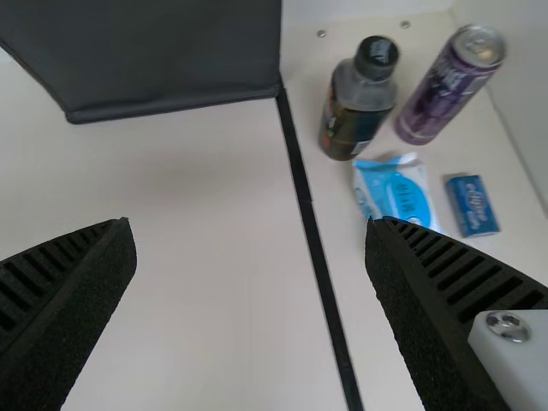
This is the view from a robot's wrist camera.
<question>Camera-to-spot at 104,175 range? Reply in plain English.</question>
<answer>Estimated at 43.6 cm.</answer>
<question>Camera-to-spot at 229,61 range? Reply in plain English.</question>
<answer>Estimated at 41.3 cm.</answer>
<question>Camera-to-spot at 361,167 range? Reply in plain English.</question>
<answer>Estimated at 41.5 cm.</answer>
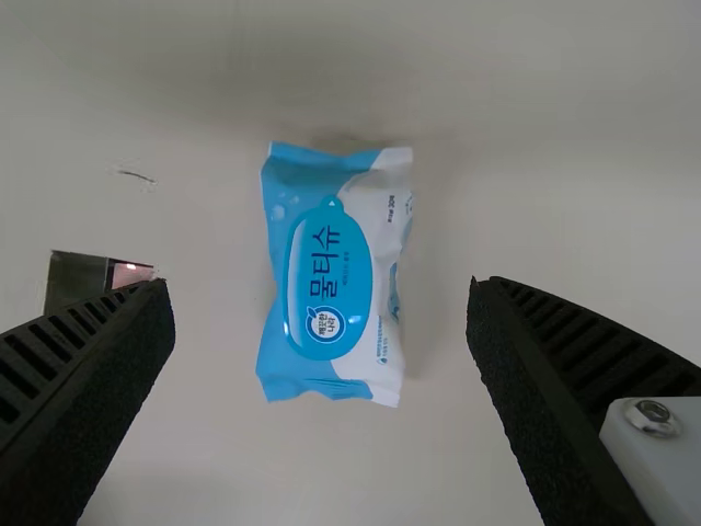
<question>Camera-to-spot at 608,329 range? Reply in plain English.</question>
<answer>Estimated at 8.4 cm.</answer>
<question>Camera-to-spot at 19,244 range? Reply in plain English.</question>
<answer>Estimated at 28.4 cm.</answer>
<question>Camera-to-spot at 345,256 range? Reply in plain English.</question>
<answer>Estimated at 21.7 cm.</answer>
